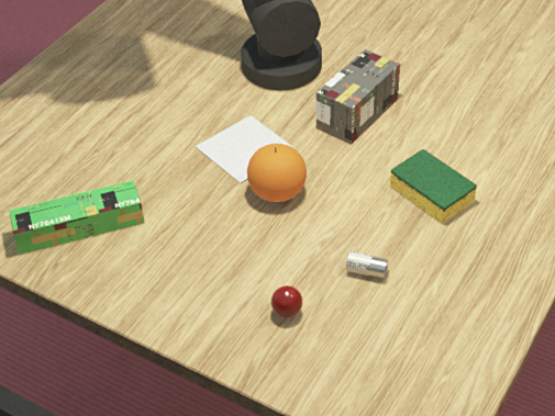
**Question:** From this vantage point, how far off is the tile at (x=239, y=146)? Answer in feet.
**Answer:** 4.8 feet.

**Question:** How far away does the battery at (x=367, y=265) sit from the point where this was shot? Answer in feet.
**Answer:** 4.2 feet.

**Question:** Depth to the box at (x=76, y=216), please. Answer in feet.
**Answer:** 4.4 feet.

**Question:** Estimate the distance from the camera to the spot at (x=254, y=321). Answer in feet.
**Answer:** 4.1 feet.

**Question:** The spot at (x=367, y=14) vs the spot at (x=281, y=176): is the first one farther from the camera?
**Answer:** Yes.

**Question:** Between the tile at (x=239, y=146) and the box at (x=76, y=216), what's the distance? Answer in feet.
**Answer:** 0.9 feet.

